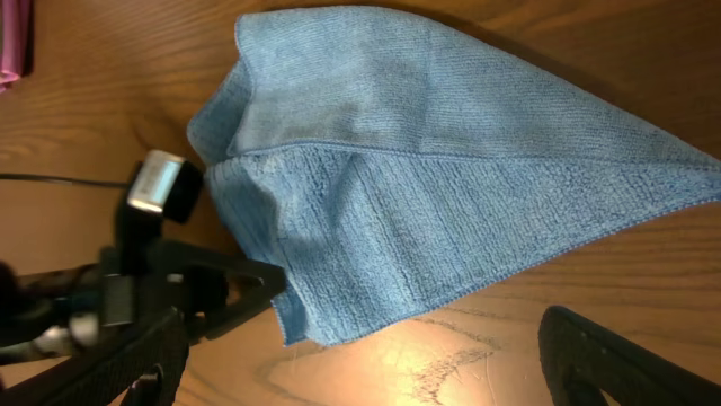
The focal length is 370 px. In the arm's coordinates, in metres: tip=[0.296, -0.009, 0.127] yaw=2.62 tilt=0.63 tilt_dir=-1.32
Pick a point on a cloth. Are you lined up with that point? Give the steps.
Cloth: at (354, 175)
Spot straight below the gripper: (462, 263)
Offset right in the image ≈ -0.071 m
Offset up in the image ≈ 0.053 m
Image right, in the arm's axes = (cos(yaw), sin(yaw)) = (cos(2.62), sin(2.62)) = (-0.867, 0.498)
Image up, in the arm's axes = (-sin(yaw), cos(yaw)) = (-0.498, -0.867)
Move = offset right × image right + offset up × image up = -0.071 × (-0.867, 0.498) + 0.053 × (-0.498, -0.867) = (0.035, -0.081) m
New position = tip + move = (0.296, -0.009) + (0.035, -0.081) = (0.331, -0.090) m
Distance to move = √(0.035² + (-0.081)²) = 0.088 m
Lined up (within 0.02 m)? 0.088 ≥ 0.02, so no
